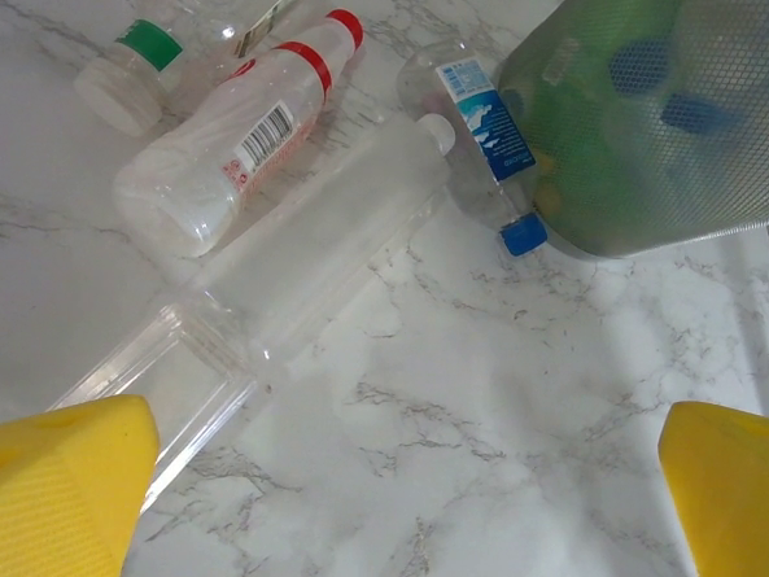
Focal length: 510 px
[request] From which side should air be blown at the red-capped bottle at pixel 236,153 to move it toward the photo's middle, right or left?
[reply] left
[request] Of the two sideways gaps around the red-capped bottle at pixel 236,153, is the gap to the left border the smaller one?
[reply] yes
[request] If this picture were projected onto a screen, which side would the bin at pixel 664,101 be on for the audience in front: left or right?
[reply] right
